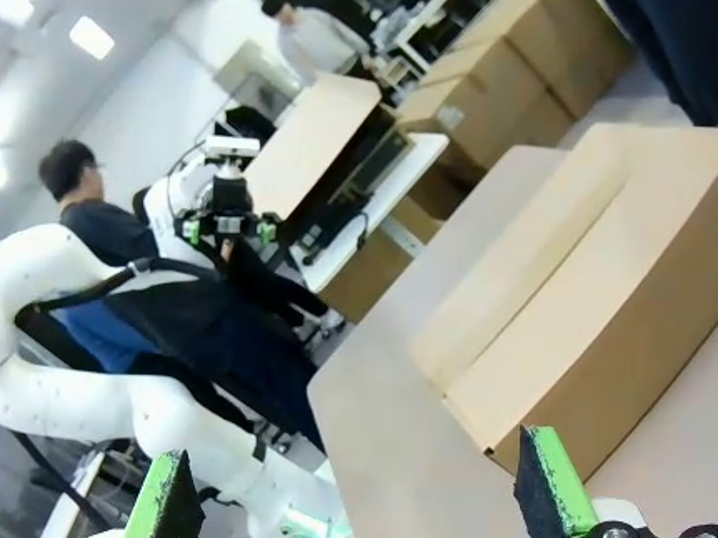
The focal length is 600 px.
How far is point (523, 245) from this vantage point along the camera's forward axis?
0.628 metres

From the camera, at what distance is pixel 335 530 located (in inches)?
36.82

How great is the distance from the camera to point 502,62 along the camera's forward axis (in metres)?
2.777

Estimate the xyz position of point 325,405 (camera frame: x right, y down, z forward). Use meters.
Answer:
(-0.055, 0.228, 0.997)

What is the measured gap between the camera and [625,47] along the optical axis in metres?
2.897

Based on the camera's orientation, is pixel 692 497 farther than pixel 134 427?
No

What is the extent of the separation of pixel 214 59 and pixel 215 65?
0.065 metres

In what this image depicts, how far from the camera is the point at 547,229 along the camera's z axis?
2.012 feet

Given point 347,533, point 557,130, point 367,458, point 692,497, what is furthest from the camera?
point 557,130

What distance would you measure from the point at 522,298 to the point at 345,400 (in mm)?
464

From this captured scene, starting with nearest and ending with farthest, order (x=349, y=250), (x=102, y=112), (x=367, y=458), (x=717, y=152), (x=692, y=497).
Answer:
(x=692, y=497) < (x=717, y=152) < (x=367, y=458) < (x=349, y=250) < (x=102, y=112)

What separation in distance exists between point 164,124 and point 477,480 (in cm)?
514.5

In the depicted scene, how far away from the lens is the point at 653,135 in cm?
55.7

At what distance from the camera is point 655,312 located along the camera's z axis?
1.484 ft

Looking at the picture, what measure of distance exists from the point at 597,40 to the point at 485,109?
0.769m

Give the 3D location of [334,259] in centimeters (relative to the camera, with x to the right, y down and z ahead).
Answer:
(-7.2, -2.9, 176.4)

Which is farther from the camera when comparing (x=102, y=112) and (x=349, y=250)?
(x=102, y=112)

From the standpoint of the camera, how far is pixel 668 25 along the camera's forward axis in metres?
0.583

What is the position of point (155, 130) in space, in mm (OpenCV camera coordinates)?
(-1798, -1257, 5135)

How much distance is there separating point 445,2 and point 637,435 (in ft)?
17.086

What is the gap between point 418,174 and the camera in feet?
5.467

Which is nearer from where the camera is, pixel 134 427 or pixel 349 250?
pixel 134 427

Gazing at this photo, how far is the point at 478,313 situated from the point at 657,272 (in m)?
0.206
